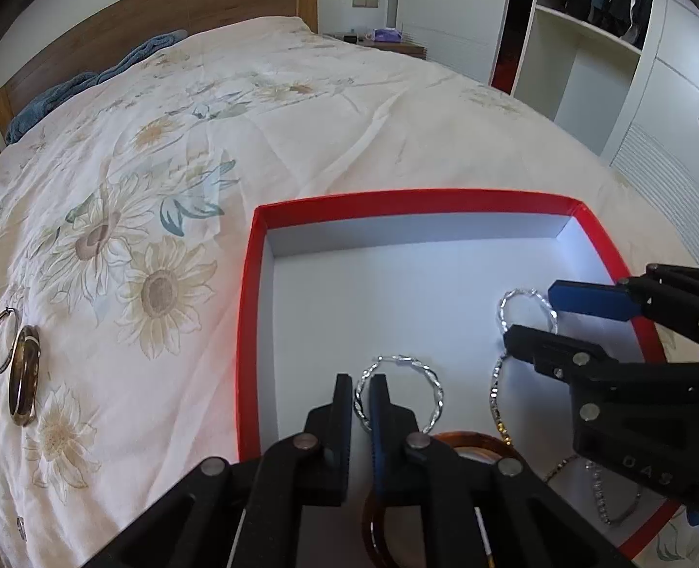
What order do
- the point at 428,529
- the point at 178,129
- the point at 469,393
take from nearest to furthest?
the point at 428,529 < the point at 469,393 < the point at 178,129

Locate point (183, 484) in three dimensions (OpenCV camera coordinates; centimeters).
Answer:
(-4.3, 5.0, 5.4)

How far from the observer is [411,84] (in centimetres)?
33.3

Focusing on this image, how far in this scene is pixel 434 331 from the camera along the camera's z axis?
0.449ft

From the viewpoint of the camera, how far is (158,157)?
0.24 metres

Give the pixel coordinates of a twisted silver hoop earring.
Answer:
(435, 391)

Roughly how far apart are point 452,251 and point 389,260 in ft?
0.13

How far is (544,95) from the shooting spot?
3.439 feet

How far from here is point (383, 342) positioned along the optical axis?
133 mm

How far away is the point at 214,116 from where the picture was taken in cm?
28.9

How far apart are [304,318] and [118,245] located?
0.507 ft

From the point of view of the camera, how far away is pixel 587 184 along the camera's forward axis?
0.20 meters

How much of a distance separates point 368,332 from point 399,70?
46.4 centimetres

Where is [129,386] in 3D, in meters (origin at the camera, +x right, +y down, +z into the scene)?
(-0.114, 0.050, 0.116)

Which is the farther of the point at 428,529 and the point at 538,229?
the point at 538,229

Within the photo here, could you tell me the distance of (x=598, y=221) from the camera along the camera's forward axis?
0.14 meters

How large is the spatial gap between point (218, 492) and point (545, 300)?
18.0 cm

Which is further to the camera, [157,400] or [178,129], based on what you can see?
[178,129]
